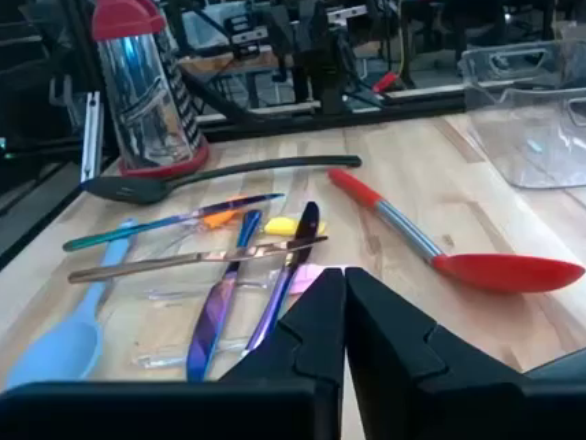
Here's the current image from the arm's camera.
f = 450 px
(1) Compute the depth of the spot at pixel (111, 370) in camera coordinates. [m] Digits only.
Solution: 0.319
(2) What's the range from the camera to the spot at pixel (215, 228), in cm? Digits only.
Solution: 48.1
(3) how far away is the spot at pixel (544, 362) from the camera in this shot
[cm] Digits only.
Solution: 26.8
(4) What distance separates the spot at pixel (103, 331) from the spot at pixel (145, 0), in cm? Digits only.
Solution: 40.7
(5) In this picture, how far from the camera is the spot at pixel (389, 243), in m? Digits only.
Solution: 0.407
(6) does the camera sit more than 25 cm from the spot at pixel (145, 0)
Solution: Yes
